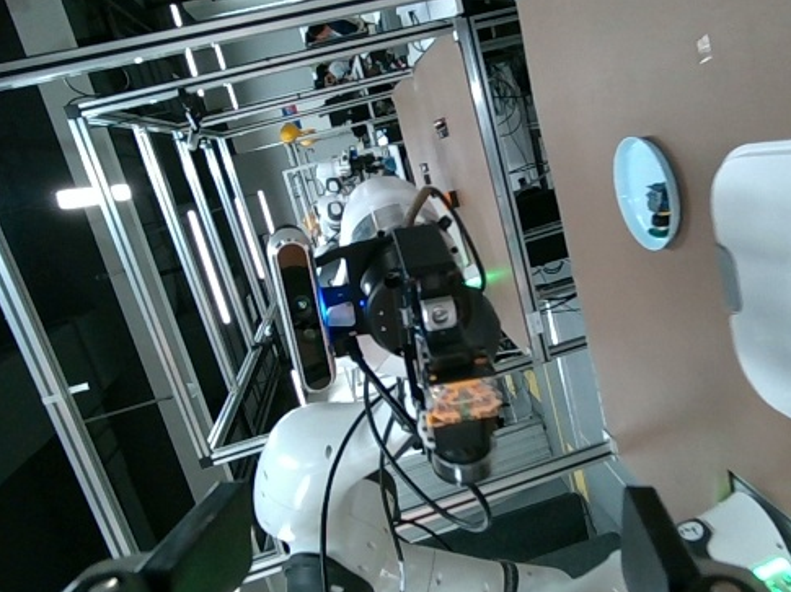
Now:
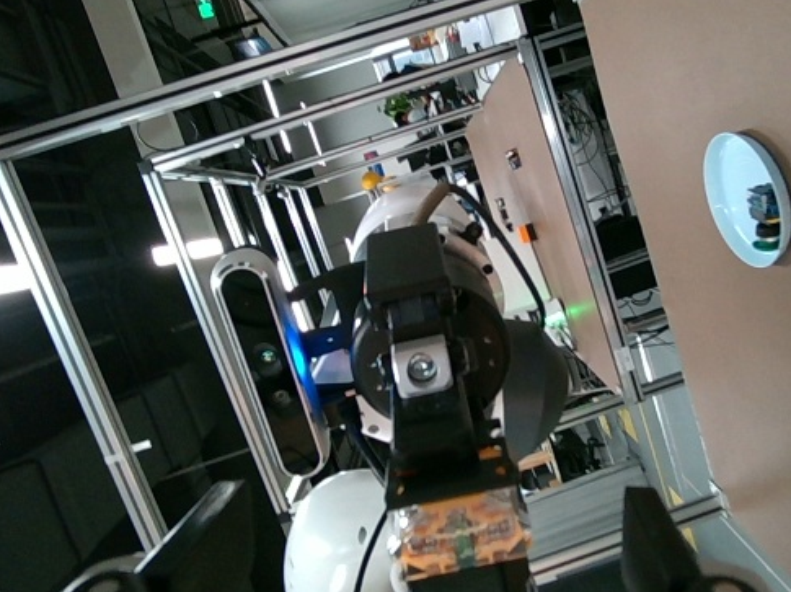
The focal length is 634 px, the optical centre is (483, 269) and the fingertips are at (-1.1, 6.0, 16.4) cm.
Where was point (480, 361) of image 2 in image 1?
[463, 313]
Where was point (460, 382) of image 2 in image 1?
[460, 323]
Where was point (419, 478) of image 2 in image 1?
[442, 372]
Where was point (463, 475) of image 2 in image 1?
[466, 371]
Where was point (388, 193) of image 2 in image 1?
[366, 182]
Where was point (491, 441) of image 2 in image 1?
[480, 355]
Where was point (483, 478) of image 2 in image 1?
[478, 372]
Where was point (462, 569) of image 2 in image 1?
[463, 421]
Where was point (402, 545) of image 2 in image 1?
[433, 406]
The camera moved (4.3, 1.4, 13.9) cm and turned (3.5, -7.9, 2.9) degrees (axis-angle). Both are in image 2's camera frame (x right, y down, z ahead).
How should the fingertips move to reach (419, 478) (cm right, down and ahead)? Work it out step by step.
Match in image 1: (442, 372)
Lens distortion: small
Corrected for the turn = (442, 372) rotated by (-3.5, 7.9, -2.9) degrees = (536, 412)
Disparity in x = 536 - 419 = 117 px
Pixels from centre = 536 - 483 = 53 px
Depth = (focal length · move right - pixels from centre · move ahead) / disparity = (634 · 4.3 - 53 · 13.9) / 117 = (2726.2 - 736.7) / 117 = 1989.5 / 117 = 17.0 cm
Right of the camera = (x - centre x) · depth / focal length = (419 - 483) · 17.0 / 634 = -1.7 cm
Down from the camera = (y - centre y) · depth / focal length = (478 - 269) · 17.0 / 634 = 5.6 cm
Offset = (right, down, depth) - fingertips = (-1.7, 5.6, 17.0) - (-1.1, 6.0, 16.4) = (-0.6, -0.4, 0.6) cm
If I closed now, would that point be between the fingertips? maybe
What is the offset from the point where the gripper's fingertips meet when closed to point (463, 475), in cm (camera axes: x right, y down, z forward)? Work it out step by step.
Match in image 1: (466, 371)
Lens distortion: small
Corrected for the turn = (466, 371) rotated by (-3.5, 7.9, -2.9) degrees = (560, 411)
Disparity in x = 560 - 463 = 97 px
Pixels from centre = 560 - 483 = 77 px
Depth = (focal length · move right - pixels from centre · move ahead) / disparity = (634 · 4.3 - 77 · 13.9) / 97 = (2726.2 - 1070.3) / 97 = 1655.9 / 97 = 17.1 cm
Right of the camera = (x - centre x) · depth / focal length = (463 - 483) · 17.1 / 634 = -0.5 cm
Down from the camera = (y - centre y) · depth / focal length = (475 - 269) · 17.1 / 634 = 5.6 cm
Offset = (right, down, depth) - fingertips = (-0.5, 5.6, 17.1) - (-1.1, 6.0, 16.4) = (0.6, -0.4, 0.7) cm
If I closed now, would that point be between the fingertips? maybe
